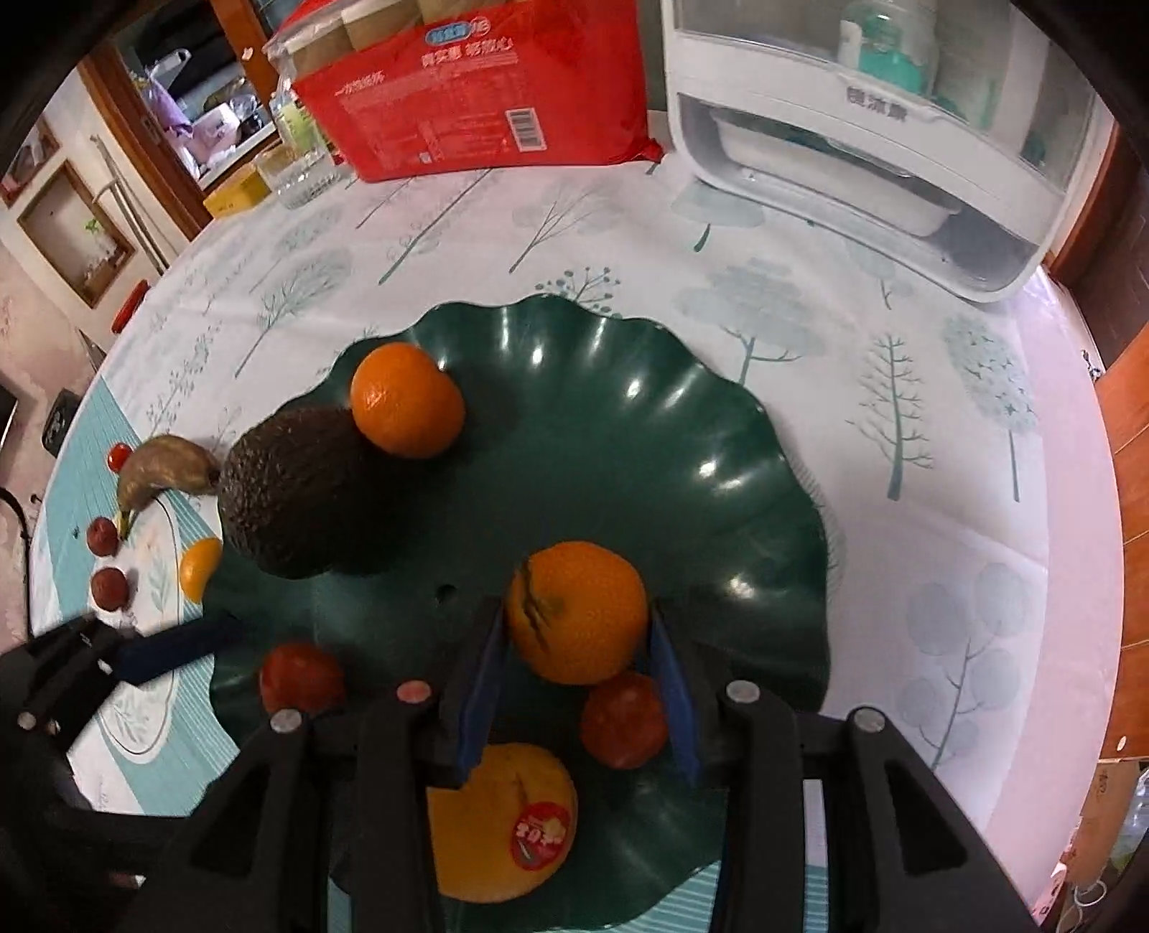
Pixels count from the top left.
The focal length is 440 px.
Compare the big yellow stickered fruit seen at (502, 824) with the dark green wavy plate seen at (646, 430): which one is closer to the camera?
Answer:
the big yellow stickered fruit
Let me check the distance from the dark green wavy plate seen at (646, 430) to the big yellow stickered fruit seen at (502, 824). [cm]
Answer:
13.0 centimeters
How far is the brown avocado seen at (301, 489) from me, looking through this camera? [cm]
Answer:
12.0 centimeters
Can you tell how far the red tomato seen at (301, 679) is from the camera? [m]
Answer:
0.118 meters
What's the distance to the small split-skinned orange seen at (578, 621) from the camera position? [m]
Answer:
0.105 meters
